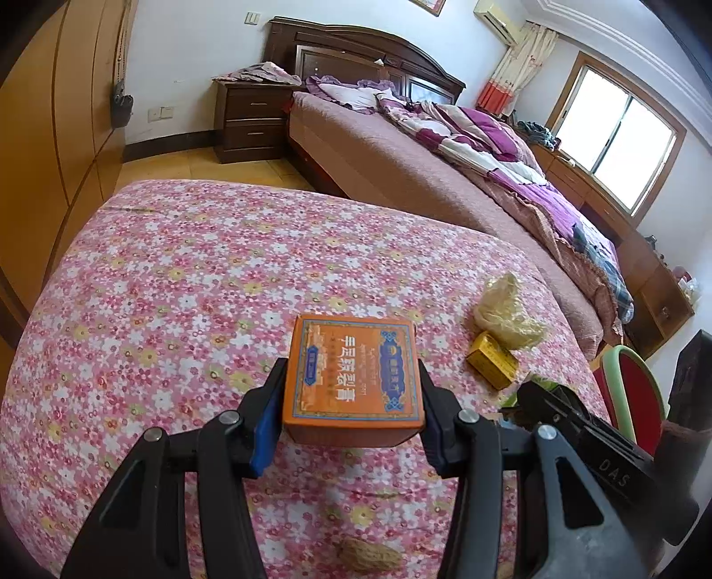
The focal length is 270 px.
* **farther target (the surface at (461, 81), the surface at (575, 231)):** the surface at (461, 81)
* **further back: the surface at (559, 167) or the surface at (266, 84):** the surface at (559, 167)
* **range to the surface at (519, 465):** 0.061 m
* **measured distance the surface at (314, 75) to the surface at (266, 84):** 0.447 m
